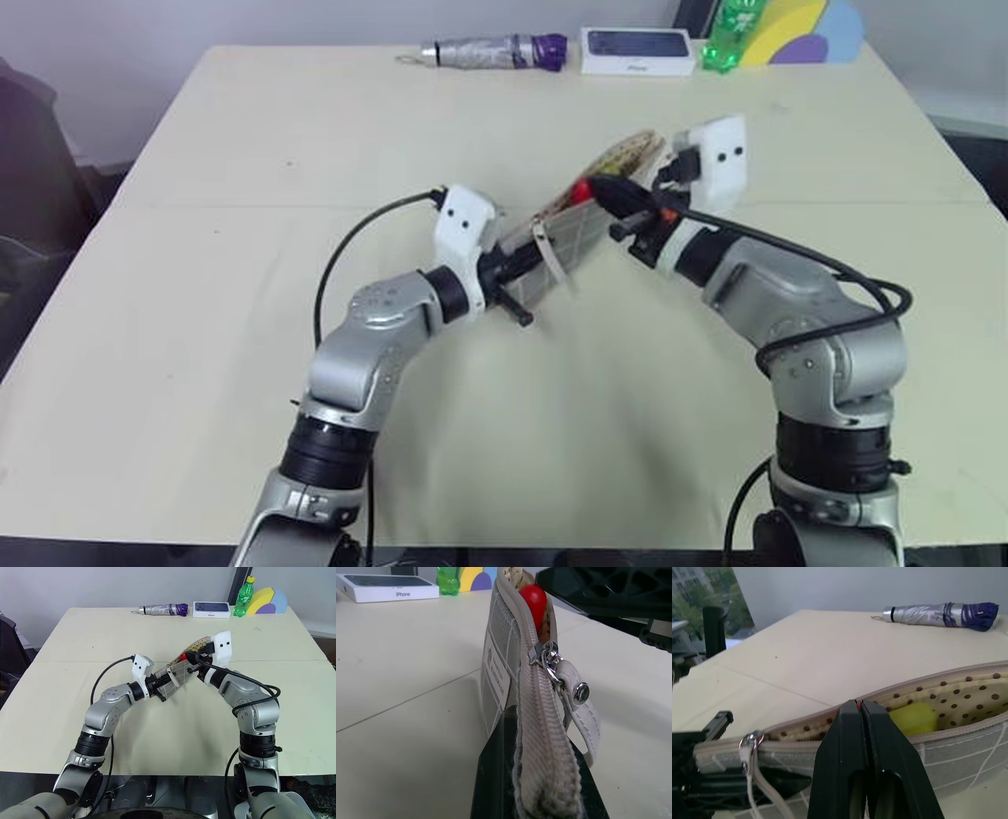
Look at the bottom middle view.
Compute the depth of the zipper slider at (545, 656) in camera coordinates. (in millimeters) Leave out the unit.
72
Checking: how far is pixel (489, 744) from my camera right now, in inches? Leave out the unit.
2.7
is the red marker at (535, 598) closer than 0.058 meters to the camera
no
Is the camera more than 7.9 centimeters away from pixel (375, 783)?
yes
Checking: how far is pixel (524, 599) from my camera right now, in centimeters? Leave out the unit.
9.6
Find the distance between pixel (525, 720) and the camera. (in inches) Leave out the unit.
2.4
